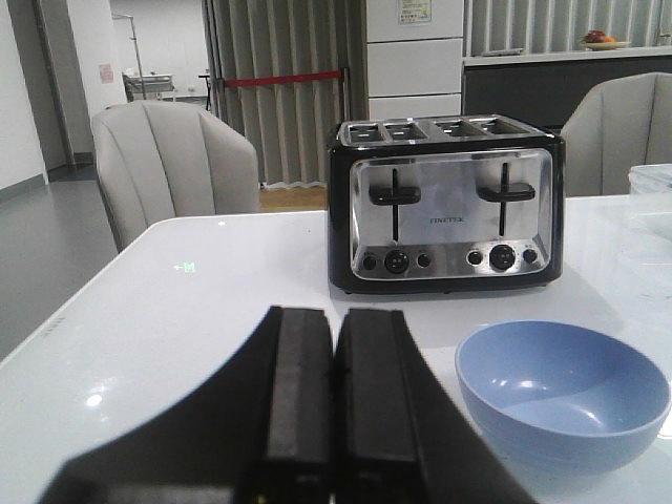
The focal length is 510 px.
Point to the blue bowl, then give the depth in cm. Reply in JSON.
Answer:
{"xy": [562, 389], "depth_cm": 40.0}

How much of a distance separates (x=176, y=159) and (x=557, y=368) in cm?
138.9

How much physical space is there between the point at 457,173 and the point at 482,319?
0.154m

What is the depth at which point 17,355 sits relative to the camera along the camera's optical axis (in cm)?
51.6

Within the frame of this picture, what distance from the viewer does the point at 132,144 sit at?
1495mm

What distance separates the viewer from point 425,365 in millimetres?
94

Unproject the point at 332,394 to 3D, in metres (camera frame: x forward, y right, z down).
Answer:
(0.088, -0.001, 0.028)

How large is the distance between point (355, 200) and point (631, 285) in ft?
1.095

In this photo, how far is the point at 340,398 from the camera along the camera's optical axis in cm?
8.7

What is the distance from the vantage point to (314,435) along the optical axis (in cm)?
7.6

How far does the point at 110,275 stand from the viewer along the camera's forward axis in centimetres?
70.0

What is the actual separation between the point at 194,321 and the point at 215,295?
0.063 m

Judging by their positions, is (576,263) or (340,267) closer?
(340,267)

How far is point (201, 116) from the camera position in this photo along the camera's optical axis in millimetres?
1626

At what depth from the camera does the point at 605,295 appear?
0.572 meters

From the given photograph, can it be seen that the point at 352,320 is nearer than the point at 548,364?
Yes

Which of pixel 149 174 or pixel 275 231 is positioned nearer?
pixel 275 231

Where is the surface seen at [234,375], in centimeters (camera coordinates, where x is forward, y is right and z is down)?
(8.8, -1.7, 2.5)
